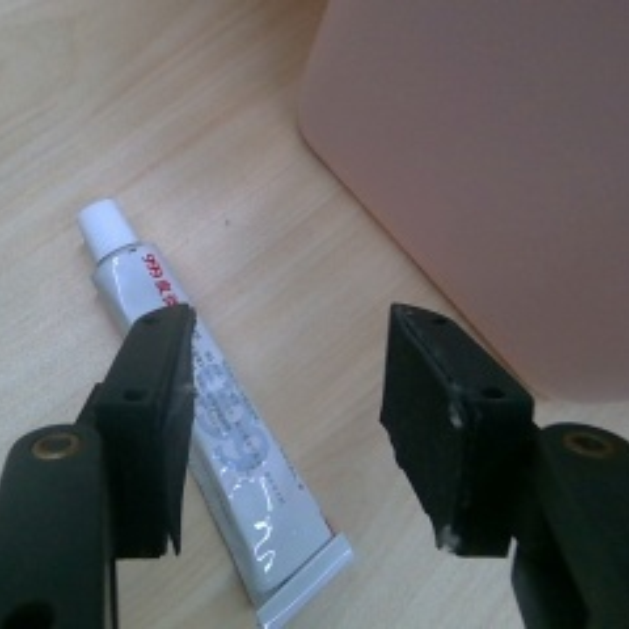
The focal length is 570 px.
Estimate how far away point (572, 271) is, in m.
0.14
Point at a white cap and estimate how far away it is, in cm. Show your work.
Position in the image: (106, 229)
Edge pixels: (84, 237), (123, 217)
Size in pixels = √((123 − 84)² + (237 − 217)²) = 44 px
True size ≈ 1.3 cm
Distance = focal length × true size / size in pixels = 570 × 1.3 / 44 = 16.8 cm
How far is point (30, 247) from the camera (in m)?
0.18
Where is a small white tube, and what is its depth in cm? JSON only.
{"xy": [286, 551], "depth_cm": 16.0}
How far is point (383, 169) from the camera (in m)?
0.17
